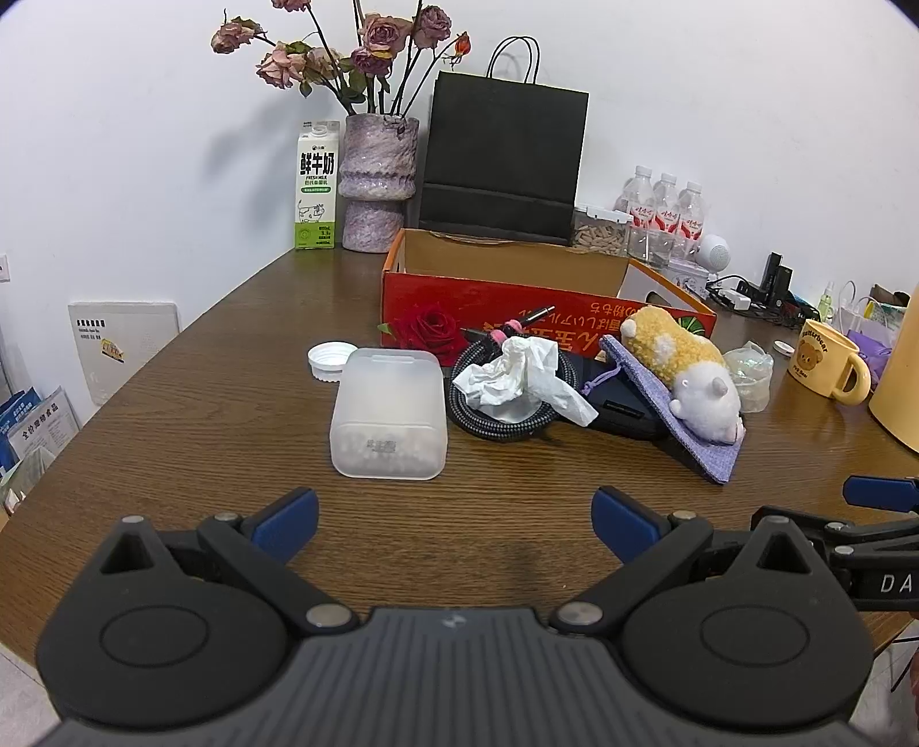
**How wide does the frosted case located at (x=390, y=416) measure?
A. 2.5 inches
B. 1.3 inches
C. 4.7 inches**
A

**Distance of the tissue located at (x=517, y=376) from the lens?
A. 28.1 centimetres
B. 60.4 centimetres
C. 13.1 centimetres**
A

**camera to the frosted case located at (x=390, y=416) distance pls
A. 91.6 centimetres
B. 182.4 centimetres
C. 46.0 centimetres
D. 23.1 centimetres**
D

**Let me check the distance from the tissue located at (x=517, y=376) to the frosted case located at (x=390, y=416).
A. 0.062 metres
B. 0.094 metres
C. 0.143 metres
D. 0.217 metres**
B

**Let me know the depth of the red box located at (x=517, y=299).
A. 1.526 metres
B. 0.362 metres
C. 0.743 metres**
B

